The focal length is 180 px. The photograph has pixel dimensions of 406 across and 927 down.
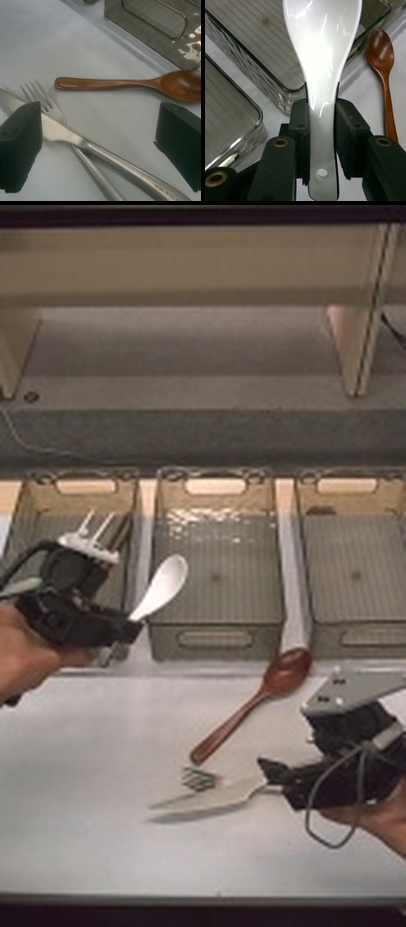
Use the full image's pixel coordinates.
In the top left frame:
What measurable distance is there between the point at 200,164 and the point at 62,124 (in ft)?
0.458

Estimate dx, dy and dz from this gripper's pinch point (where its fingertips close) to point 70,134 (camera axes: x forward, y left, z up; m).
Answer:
(0.063, 0.028, -0.027)

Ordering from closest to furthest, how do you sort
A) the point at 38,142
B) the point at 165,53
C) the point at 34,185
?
the point at 38,142 → the point at 34,185 → the point at 165,53

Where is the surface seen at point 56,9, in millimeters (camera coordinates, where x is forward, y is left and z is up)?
(276, 69, 141)

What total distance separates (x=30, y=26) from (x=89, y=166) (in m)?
0.213

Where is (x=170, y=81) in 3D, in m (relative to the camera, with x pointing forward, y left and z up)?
(0.207, -0.075, 0.021)

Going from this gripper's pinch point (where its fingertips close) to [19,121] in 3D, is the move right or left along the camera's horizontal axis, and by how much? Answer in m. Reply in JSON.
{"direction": "left", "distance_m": 0.032}

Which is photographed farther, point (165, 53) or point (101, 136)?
point (165, 53)

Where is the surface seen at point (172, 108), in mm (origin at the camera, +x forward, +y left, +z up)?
(92, -35, -4)

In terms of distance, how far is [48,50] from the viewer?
0.779 ft

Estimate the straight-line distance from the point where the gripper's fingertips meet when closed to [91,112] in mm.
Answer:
87

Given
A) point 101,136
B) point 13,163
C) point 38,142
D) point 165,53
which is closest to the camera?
point 13,163

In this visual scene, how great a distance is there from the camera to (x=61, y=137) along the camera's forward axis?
17.4 centimetres

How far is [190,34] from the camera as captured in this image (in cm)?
19.2

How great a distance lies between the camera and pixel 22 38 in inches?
9.67

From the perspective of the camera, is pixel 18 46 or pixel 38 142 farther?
pixel 18 46

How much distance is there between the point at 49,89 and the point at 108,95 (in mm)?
69

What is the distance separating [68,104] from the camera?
202mm

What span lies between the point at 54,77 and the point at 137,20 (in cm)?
12.3

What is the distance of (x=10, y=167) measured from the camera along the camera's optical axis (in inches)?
2.52

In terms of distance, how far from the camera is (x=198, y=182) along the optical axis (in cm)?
7.5

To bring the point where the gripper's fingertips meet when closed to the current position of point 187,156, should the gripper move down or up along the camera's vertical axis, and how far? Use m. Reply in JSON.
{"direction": "down", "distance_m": 0.017}

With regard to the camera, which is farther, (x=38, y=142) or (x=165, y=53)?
(x=165, y=53)

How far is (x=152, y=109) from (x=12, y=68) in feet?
0.575

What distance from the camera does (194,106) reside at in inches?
8.23

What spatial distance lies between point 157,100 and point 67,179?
0.128m

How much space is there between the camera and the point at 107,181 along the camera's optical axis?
6.49 inches
